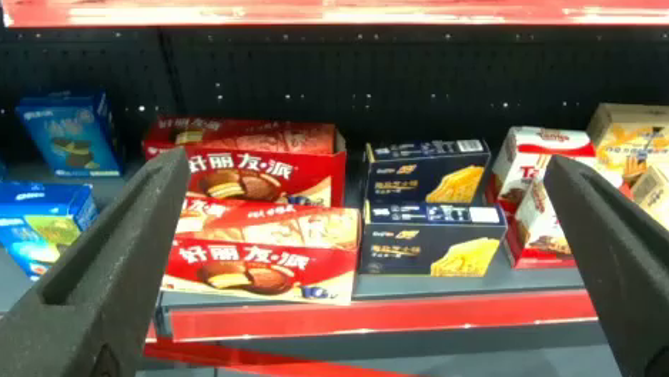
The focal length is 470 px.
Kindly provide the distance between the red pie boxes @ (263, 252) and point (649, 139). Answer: 478 mm
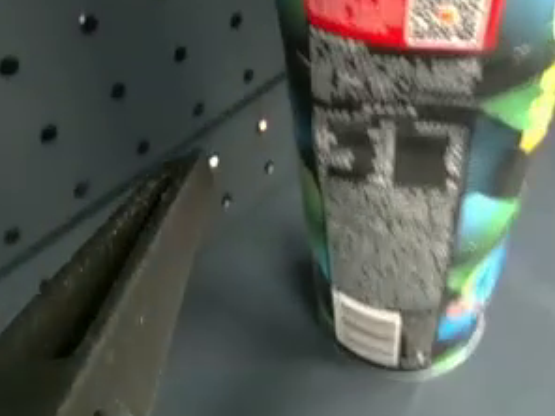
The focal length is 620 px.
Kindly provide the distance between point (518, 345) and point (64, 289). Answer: 165 mm
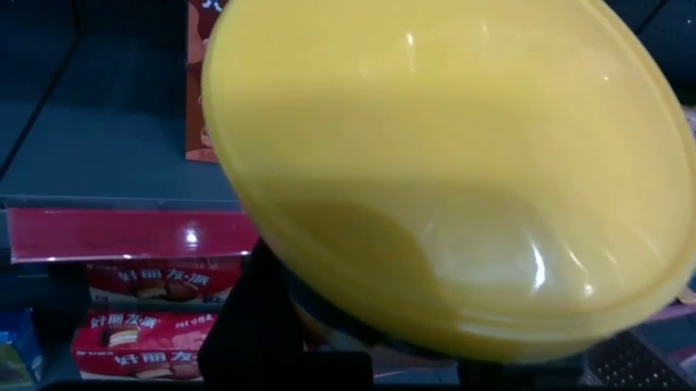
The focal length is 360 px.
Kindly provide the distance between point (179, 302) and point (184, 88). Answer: 380 mm
